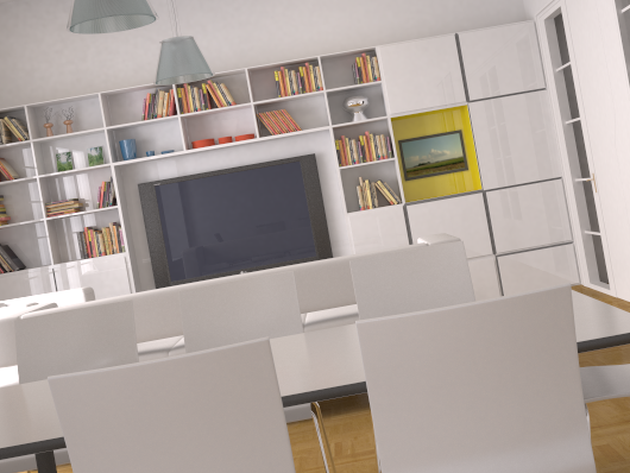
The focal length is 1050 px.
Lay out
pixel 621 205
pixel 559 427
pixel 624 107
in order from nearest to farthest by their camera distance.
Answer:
pixel 559 427 < pixel 624 107 < pixel 621 205

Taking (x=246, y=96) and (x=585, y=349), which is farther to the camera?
(x=246, y=96)

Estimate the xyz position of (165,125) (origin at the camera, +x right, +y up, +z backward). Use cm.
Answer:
(-138, 104, -990)

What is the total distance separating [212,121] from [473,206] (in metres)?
2.56

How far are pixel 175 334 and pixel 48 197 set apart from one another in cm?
445

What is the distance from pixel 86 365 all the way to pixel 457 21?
6.56 meters

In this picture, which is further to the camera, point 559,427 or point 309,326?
point 309,326

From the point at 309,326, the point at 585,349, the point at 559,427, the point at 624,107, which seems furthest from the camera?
the point at 624,107

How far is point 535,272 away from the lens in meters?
9.59

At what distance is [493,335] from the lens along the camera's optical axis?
88.8 inches

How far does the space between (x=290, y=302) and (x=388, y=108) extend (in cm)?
553

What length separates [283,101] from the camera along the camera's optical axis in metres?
9.81

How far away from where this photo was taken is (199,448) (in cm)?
232

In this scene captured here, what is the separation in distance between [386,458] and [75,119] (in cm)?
808

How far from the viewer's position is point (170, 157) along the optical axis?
983 centimetres

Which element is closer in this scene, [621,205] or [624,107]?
[624,107]

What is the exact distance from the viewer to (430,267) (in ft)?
14.1

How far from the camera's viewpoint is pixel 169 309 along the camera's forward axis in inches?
229

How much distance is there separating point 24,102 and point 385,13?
3487 millimetres

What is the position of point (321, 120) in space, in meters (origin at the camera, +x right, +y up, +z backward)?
(0.06, 1.09, -9.87)

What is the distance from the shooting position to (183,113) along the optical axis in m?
9.67

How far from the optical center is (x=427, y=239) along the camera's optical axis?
6153 millimetres

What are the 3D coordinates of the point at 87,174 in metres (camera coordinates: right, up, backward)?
(-2.11, 0.58, -9.93)
